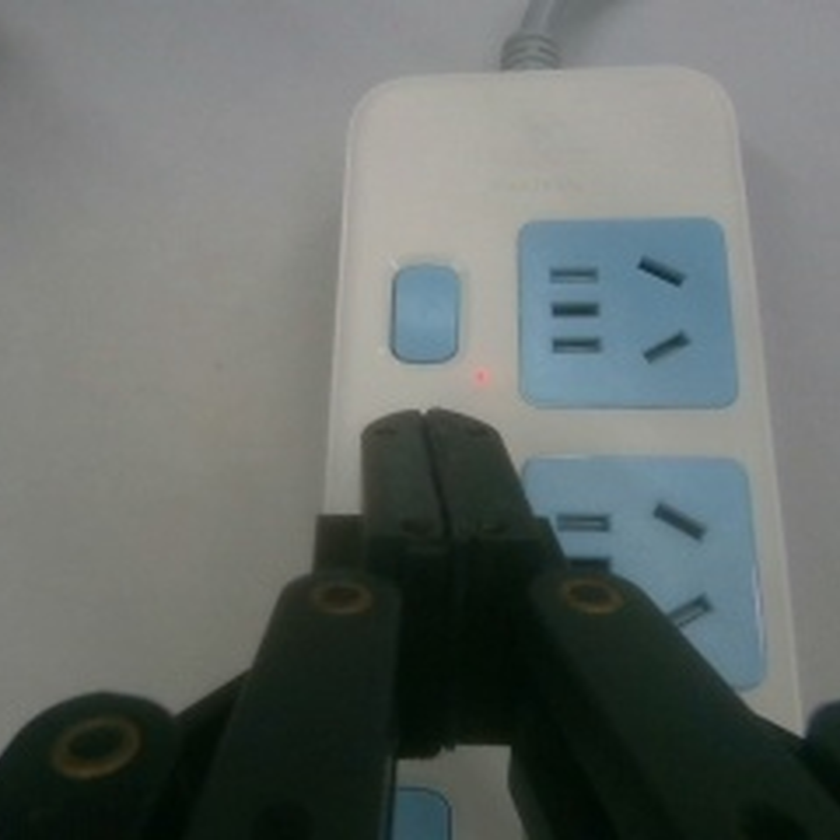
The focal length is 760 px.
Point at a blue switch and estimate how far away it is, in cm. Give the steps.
Pixel: (421, 313)
Edges: (395, 311), (457, 315)
Apparent size = sqrt((457 - 395)^2 + (315 - 311)^2) = 62 px
Physical size ≈ 1.1 cm
Depth = focal length * physical size / apparent size = 760 * 1.1 / 62 = 13.5 cm
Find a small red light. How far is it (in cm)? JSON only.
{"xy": [481, 372], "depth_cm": 12.5}
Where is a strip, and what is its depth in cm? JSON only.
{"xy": [544, 194], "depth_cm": 13.2}
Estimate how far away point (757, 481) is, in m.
0.115
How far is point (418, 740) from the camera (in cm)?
8.1
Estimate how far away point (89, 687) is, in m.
0.148
